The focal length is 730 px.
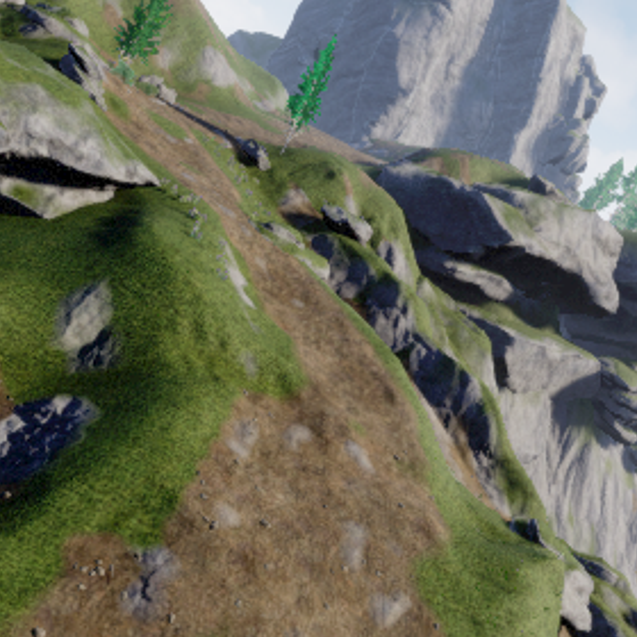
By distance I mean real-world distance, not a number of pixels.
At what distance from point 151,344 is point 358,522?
35.3ft

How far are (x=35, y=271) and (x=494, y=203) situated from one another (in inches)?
1909

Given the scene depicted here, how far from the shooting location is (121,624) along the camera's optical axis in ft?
60.0

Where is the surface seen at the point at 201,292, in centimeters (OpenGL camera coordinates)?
(-527, 119, -3184)

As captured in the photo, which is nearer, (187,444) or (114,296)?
(187,444)

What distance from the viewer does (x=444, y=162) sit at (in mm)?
77460

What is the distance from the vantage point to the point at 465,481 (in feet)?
137

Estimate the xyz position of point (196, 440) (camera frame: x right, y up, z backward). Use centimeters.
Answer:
(-436, -425, -2540)

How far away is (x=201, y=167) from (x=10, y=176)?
1733 cm

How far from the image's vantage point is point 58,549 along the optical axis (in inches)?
766

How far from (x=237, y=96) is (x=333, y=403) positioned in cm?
5287

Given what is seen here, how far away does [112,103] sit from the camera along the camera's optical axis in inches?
1911

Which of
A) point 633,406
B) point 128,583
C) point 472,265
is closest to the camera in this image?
point 128,583

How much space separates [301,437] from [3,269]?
14339mm

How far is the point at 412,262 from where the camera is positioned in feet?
212

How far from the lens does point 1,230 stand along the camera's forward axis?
32.3 m

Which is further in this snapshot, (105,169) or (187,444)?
(105,169)

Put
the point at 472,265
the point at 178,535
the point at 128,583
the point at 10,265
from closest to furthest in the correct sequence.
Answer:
1. the point at 128,583
2. the point at 178,535
3. the point at 10,265
4. the point at 472,265

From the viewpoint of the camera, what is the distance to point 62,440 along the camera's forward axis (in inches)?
927

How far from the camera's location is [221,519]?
2274 centimetres

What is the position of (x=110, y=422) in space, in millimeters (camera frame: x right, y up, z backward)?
(-7272, -3557, -24766)

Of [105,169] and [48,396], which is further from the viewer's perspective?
[105,169]

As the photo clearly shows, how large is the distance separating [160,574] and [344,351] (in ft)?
63.3
